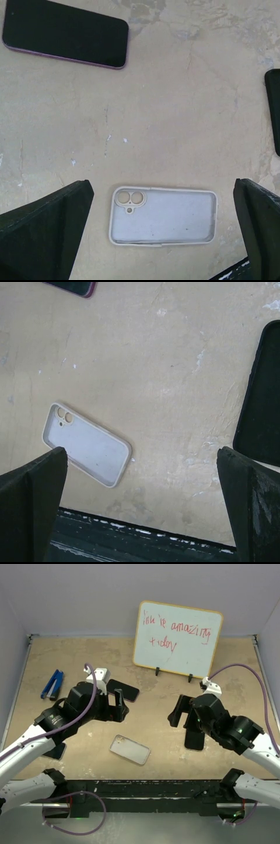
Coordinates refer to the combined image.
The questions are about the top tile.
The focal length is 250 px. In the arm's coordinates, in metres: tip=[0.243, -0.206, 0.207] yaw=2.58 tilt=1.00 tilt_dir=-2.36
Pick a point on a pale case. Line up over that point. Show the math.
Pale case: at (163, 216)
Going straight down, the gripper lands at: (121, 179)
Offset right in the picture ≈ 0.060 m
Offset up in the picture ≈ -0.050 m
Picture right, in the arm's axes = (cos(yaw), sin(yaw)) = (cos(2.58), sin(2.58)) = (-0.846, 0.533)
Picture up, in the arm's axes = (-sin(yaw), cos(yaw)) = (-0.533, -0.846)
Move = offset right · picture right + offset up · picture up = 0.060 · (-0.846, 0.533) + (-0.050) · (-0.533, -0.846) = (-0.024, 0.074) m
Goal = tip + move = (0.243, -0.206) + (-0.024, 0.074) = (0.219, -0.132) m
Length of the move = √((-0.024)² + 0.074²) = 0.078 m
Lined up to begin with (within 0.02 m)? 0.078 ≥ 0.02, so no
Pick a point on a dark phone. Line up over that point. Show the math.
Dark phone: at (65, 32)
Going straight down, the gripper lands at: (121, 179)
Offset right in the picture ≈ -0.078 m
Offset up in the picture ≈ 0.186 m
Picture right, in the arm's axes = (cos(yaw), sin(yaw)) = (cos(2.58), sin(2.58)) = (-0.846, 0.533)
Picture up, in the arm's axes = (-sin(yaw), cos(yaw)) = (-0.533, -0.846)
Move = offset right · picture right + offset up · picture up = -0.078 · (-0.846, 0.533) + 0.186 · (-0.533, -0.846) = (-0.033, -0.199) m
Goal = tip + move = (0.243, -0.206) + (-0.033, -0.199) = (0.210, -0.405) m
Length of the move = √((-0.033)² + (-0.199)²) = 0.202 m
Lined up to begin with (within 0.02 m)? 0.202 ≥ 0.02, so no
